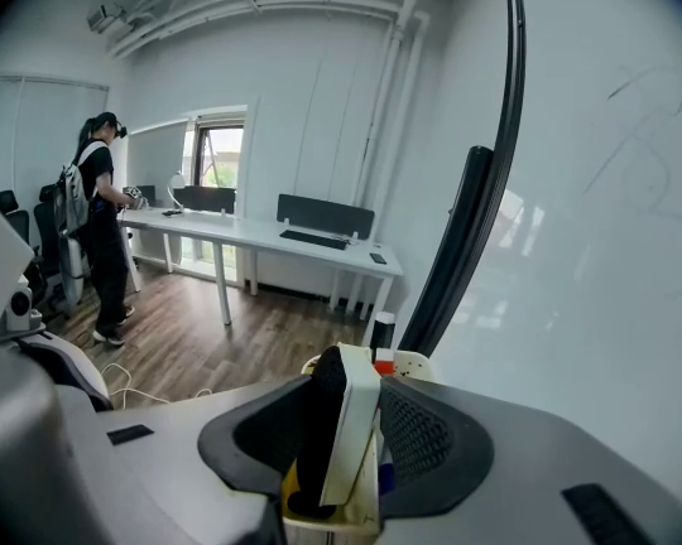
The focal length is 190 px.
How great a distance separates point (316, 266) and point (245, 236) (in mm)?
766

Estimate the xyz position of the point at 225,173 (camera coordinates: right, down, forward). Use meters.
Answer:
(-1.229, -1.056, 1.751)

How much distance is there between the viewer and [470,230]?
4.49 inches

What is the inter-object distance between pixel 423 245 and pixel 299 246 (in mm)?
748

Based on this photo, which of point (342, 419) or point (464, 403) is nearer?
point (464, 403)

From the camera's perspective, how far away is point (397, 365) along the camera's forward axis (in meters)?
0.15

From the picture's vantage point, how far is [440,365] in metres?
0.12

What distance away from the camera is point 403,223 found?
1.54 m

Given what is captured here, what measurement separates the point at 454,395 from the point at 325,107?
186.0cm

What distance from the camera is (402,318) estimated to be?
3.921 ft

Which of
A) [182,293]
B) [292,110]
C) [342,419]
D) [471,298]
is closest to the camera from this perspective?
[342,419]

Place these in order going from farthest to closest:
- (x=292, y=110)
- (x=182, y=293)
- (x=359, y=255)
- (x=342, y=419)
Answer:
(x=182, y=293), (x=292, y=110), (x=359, y=255), (x=342, y=419)

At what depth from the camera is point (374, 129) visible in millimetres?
1292

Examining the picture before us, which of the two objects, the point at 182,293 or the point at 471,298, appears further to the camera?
the point at 182,293

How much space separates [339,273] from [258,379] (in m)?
1.07

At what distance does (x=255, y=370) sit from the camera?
43.65 inches

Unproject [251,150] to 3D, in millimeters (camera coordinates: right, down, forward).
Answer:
(-787, -1072, 1453)

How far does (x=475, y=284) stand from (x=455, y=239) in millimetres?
37

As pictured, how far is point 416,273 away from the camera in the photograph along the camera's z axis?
1.13m

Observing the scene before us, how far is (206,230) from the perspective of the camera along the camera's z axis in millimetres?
1145

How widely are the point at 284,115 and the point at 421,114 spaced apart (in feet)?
3.65

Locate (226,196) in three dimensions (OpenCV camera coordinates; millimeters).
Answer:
(-1019, -684, 1518)
